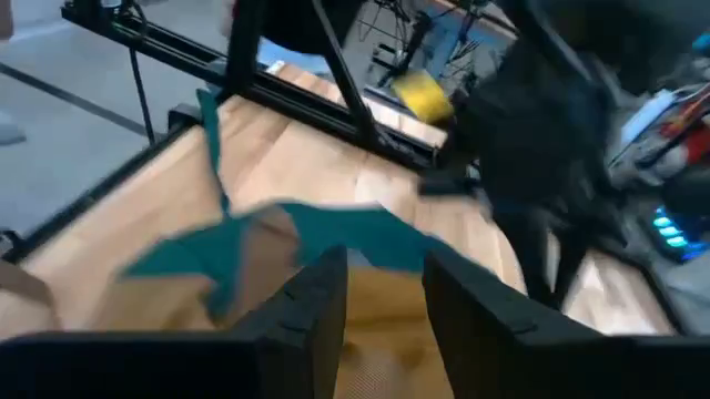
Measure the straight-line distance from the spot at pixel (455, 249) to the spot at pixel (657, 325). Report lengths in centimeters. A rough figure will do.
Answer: 30 cm
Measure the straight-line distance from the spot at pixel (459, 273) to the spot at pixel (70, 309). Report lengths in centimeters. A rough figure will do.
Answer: 29 cm
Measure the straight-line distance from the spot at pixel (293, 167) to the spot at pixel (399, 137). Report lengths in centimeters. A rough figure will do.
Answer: 18 cm
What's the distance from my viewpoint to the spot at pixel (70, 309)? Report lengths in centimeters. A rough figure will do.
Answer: 26 cm
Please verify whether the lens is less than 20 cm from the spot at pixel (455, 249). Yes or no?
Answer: no
